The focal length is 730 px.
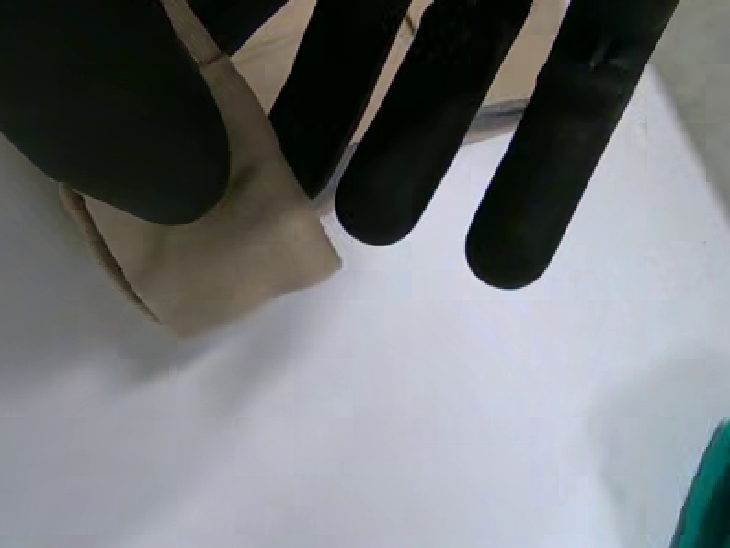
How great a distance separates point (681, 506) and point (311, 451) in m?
0.237

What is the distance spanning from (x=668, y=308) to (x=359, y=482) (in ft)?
0.962

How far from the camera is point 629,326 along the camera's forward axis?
39.0cm

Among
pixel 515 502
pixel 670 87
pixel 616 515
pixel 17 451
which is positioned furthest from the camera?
pixel 670 87

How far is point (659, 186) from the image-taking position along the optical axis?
516 mm

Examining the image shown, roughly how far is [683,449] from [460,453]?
0.188m

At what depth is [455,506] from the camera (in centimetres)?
23.9

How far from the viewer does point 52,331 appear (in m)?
0.158

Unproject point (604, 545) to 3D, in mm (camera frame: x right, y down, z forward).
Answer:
(94, 107, 297)

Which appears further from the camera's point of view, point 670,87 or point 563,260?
point 670,87

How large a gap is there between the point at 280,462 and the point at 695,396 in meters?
0.309

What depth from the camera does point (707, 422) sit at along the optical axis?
0.424 meters

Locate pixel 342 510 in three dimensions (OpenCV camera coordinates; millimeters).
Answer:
(-6, 66, 203)

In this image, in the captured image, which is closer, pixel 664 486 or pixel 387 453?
pixel 387 453

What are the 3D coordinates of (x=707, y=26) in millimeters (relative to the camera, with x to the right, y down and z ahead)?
(265, -193, 589)

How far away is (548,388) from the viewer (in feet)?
1.006

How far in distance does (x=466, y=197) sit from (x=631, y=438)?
139 millimetres

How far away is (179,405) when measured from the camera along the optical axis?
17.6 centimetres

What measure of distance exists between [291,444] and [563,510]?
0.136 meters

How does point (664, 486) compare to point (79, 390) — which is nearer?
point (79, 390)

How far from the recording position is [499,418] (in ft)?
0.899

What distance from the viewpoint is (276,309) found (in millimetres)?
210

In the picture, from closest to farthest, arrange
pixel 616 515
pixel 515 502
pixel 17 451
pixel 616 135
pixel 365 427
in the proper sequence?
pixel 17 451 → pixel 365 427 → pixel 515 502 → pixel 616 515 → pixel 616 135
